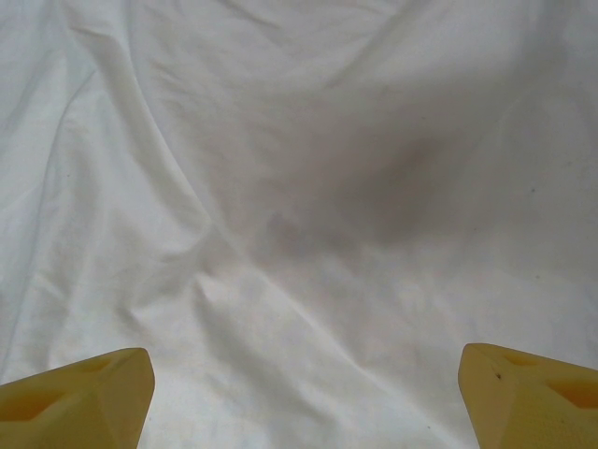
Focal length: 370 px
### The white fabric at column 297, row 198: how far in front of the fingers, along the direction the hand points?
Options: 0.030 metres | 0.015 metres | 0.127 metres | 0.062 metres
0.127 metres

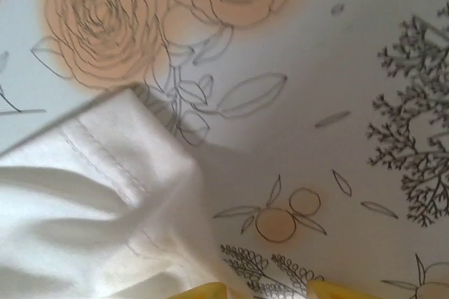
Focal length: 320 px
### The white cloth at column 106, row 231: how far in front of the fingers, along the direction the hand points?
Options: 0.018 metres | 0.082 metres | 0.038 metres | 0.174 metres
0.018 metres

